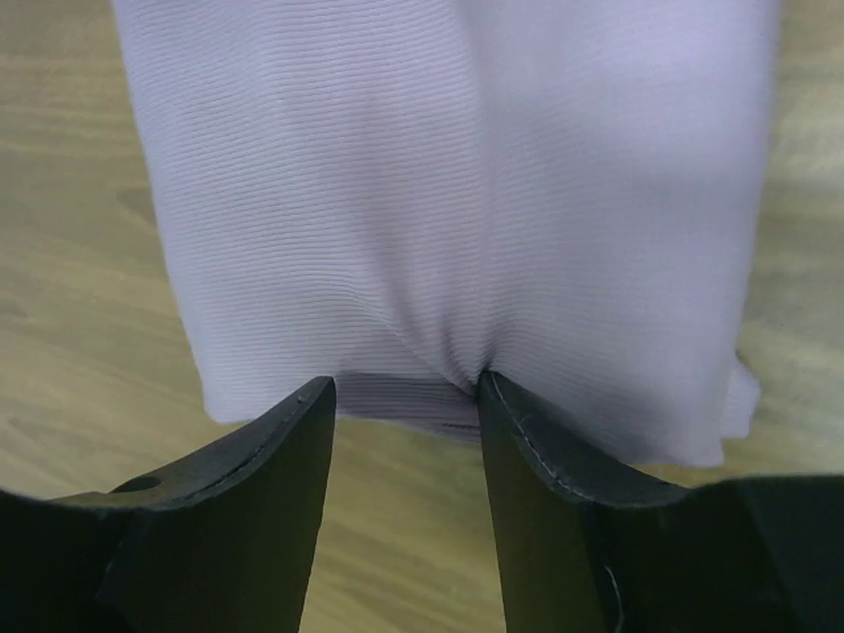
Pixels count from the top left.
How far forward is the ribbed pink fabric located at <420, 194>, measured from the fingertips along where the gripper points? Estimated 4.0 centimeters.
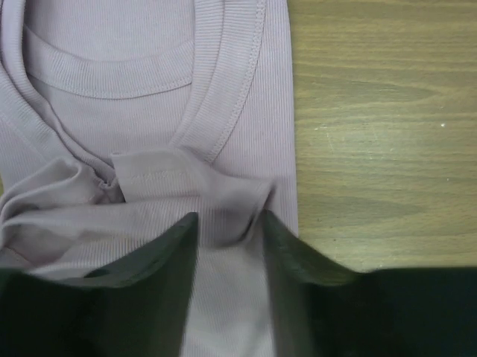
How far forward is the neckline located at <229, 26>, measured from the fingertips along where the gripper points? Estimated 10.9 centimeters.
